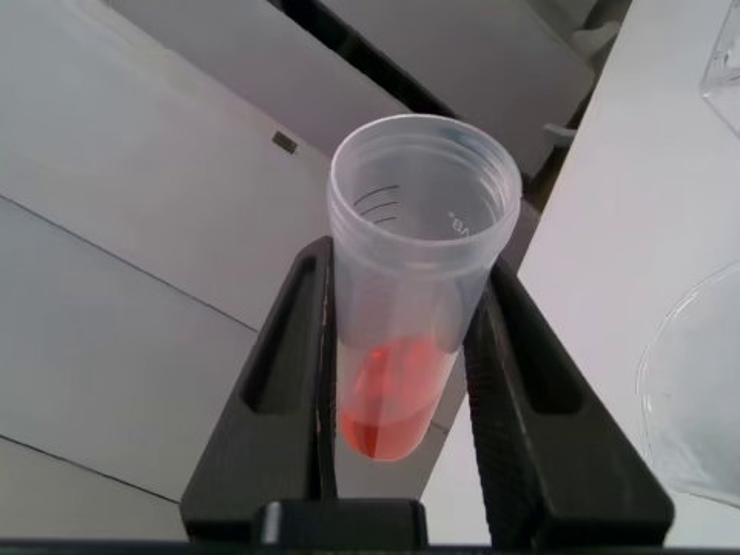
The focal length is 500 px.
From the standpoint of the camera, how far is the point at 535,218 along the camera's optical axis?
1.254 meters

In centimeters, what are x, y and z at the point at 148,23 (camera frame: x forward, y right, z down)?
(94.6, -43.2, -49.5)

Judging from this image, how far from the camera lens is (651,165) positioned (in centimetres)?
36.6

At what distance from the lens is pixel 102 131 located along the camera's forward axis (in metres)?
0.835

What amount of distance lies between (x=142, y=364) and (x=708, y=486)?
3.413ft

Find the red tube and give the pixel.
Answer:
[406,278]

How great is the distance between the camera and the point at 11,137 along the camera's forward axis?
840mm

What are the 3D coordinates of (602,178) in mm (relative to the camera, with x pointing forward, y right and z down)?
(402, 184, -79)

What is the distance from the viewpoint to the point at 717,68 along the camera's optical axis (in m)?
0.262

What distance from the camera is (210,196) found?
2.976ft

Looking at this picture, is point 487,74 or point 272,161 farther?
point 487,74

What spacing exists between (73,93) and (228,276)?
42.3 centimetres

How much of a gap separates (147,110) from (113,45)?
0.105m

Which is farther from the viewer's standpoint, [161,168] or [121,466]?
[121,466]

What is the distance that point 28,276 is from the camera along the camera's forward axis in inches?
36.60

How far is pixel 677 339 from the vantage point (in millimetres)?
169

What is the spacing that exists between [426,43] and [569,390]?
1586mm

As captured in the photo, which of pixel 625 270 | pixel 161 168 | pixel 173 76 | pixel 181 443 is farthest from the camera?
pixel 181 443
